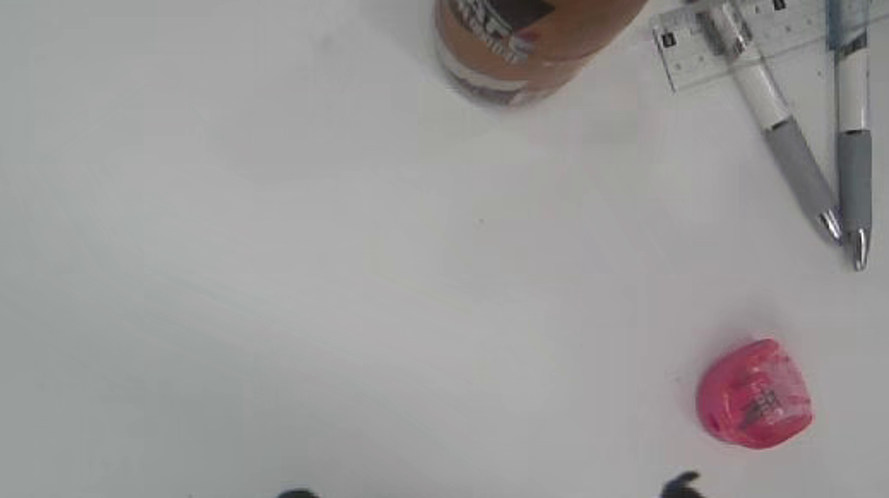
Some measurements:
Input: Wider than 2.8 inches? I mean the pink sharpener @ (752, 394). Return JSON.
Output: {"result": false}
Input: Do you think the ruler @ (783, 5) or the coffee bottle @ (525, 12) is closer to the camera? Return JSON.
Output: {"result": "coffee bottle"}
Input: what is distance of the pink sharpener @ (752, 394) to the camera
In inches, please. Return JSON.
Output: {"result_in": 12.8}
